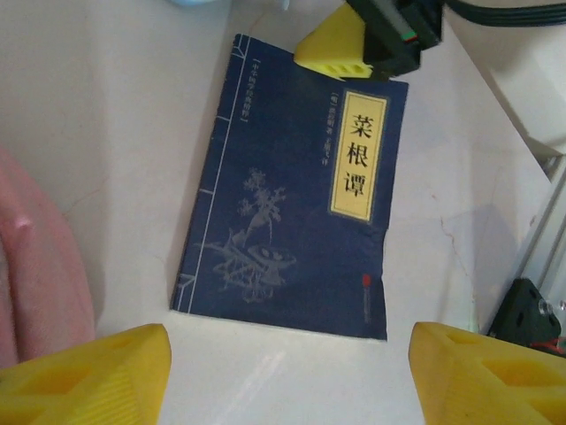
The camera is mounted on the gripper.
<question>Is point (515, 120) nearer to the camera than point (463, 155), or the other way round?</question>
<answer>point (463, 155)</answer>
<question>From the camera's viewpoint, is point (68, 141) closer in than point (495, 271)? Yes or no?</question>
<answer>yes</answer>
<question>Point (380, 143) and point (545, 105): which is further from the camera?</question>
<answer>point (545, 105)</answer>
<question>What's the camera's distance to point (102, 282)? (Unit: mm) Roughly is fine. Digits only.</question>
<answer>175</answer>
